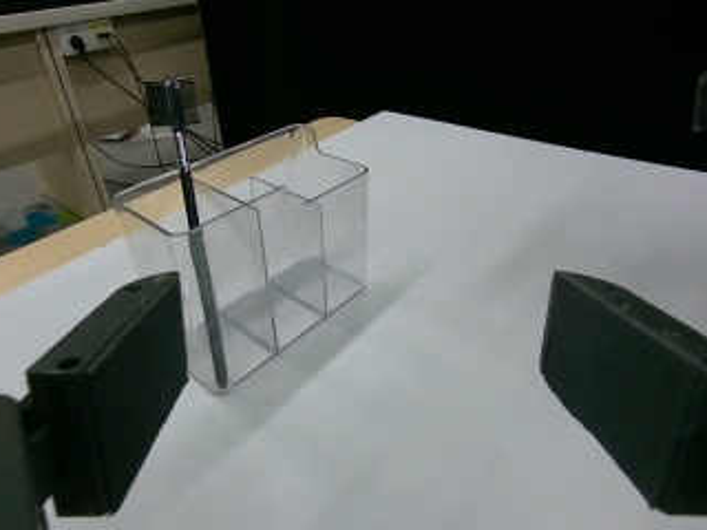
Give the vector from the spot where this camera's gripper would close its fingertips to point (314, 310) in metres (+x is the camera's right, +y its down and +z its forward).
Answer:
(-0.029, 0.022, 0.194)

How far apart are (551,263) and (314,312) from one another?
15.3 cm

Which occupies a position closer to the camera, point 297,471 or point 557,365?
point 557,365

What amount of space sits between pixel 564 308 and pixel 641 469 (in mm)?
29

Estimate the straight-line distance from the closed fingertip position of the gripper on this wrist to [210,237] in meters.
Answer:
0.15

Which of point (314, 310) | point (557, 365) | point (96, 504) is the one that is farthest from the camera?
point (314, 310)

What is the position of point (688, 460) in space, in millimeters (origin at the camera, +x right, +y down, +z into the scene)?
(45, 26, 67)

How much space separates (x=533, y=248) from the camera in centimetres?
32.6

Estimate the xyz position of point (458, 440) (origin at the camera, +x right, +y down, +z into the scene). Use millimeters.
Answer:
(48, 81, 225)

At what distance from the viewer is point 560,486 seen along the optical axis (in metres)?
0.20

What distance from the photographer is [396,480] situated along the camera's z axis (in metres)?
0.21

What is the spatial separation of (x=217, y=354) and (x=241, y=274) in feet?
0.16

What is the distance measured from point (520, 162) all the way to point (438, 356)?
9.21 inches

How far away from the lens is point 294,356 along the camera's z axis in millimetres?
291

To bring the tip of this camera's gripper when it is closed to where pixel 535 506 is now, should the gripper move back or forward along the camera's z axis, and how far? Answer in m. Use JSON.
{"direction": "forward", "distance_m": 0.081}

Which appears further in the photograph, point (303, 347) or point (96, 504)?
point (303, 347)

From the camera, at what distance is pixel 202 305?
253 mm

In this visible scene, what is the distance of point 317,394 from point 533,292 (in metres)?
0.14

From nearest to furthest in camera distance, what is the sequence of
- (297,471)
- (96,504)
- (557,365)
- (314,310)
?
(96,504)
(557,365)
(297,471)
(314,310)

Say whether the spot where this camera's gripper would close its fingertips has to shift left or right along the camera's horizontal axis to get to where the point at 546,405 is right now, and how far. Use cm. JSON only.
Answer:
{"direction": "right", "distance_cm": 8.7}

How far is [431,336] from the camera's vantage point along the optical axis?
28.1 cm

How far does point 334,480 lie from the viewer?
221 millimetres

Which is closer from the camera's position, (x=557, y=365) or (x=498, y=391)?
(x=557, y=365)

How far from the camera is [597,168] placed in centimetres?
39.1

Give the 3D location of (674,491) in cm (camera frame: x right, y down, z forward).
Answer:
(4.4, 3.1, 6.9)

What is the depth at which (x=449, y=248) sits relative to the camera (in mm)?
347

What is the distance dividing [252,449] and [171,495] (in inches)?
1.77
